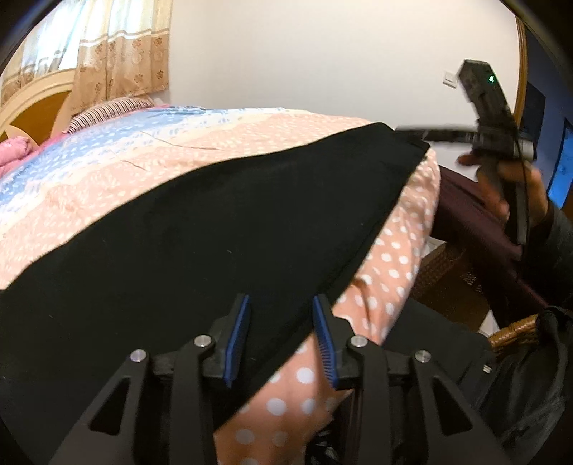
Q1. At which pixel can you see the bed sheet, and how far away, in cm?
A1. <390, 265>, 17.7 centimeters

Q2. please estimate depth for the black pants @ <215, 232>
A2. about 14.9 centimeters

